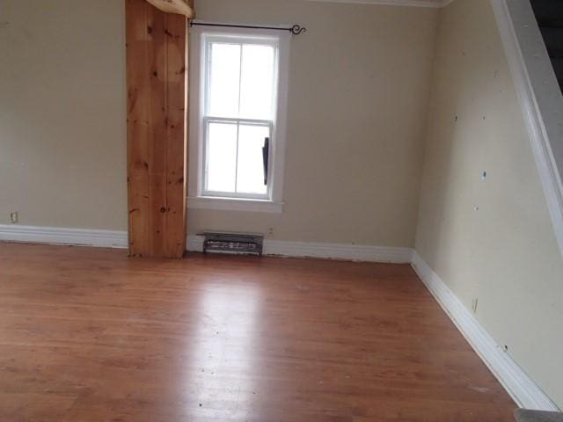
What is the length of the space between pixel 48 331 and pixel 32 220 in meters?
2.09

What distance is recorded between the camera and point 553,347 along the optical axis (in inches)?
77.3

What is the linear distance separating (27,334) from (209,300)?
117cm

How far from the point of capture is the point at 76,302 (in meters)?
3.13

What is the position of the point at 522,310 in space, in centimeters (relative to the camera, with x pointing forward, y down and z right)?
(226, 50, 122)

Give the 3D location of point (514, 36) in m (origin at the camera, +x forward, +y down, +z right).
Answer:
(2.42, -0.95, 1.26)

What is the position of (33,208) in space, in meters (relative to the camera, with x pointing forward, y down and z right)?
(4.38, -0.02, -2.43)

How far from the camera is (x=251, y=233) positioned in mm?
4410

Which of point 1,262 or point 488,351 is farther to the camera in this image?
point 1,262

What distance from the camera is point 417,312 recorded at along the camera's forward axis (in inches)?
129

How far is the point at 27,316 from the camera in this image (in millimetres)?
2891

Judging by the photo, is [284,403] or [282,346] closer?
[284,403]

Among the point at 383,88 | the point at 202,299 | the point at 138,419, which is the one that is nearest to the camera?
the point at 138,419

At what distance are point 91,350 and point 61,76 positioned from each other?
2.77 m

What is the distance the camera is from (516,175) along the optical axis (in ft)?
7.80

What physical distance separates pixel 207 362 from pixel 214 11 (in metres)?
3.05

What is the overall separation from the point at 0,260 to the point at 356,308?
3078mm

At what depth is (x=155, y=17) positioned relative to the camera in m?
3.87

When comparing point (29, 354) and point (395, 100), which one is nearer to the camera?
point (29, 354)

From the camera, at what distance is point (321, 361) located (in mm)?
2525

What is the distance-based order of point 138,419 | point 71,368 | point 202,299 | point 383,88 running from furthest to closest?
point 383,88
point 202,299
point 71,368
point 138,419

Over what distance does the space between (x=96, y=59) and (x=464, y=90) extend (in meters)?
3.19

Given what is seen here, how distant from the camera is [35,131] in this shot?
167 inches
